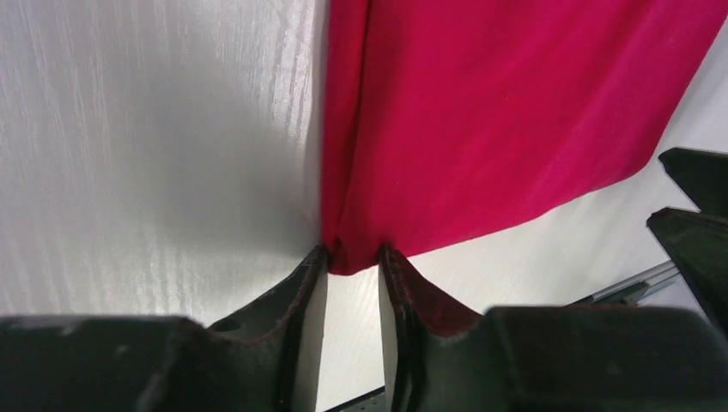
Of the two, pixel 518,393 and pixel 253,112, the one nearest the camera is pixel 518,393.
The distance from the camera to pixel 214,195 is 4.5in.
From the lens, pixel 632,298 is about 19.4in away.
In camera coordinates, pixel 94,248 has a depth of 4.1in.
